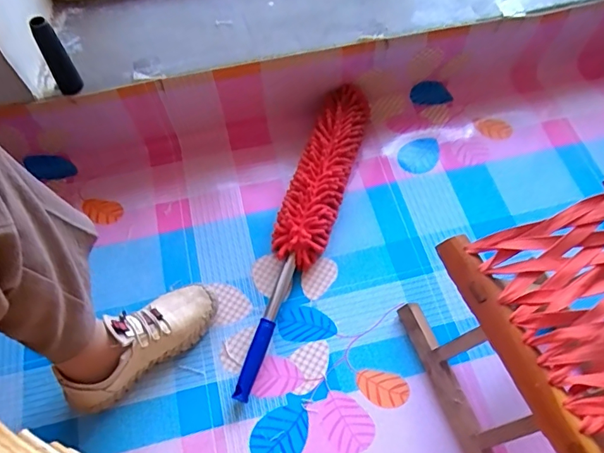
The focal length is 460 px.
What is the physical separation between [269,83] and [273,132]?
0.123 metres

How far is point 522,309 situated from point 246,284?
41.5 centimetres

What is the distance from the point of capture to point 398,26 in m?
0.750

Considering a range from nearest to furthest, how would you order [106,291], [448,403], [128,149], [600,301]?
[600,301], [448,403], [106,291], [128,149]

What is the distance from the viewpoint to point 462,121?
858mm

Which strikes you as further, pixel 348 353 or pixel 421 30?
pixel 421 30

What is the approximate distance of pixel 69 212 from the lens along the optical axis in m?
0.564

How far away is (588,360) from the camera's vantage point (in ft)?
1.392

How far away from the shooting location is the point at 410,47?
77.0cm

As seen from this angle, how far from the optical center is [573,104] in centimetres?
86.3

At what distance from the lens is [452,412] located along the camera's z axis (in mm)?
622

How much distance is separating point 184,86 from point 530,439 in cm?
73.0

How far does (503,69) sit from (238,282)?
62.6 cm

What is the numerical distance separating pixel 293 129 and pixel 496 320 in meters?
0.554

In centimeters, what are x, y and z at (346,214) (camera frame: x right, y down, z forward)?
(7.7, -2.1, 78.4)

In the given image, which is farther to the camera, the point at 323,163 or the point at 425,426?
the point at 323,163

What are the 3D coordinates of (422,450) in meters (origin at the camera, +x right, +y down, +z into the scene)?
(0.162, 0.301, 0.617)

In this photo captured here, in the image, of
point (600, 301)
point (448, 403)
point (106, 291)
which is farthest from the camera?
point (106, 291)

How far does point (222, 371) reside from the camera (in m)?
0.669

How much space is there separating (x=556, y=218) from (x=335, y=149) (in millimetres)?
363

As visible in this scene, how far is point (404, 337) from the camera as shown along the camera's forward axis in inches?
26.90

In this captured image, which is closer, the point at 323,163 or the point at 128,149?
the point at 323,163

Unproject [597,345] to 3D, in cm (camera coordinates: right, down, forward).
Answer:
(27.6, 11.1, 42.7)
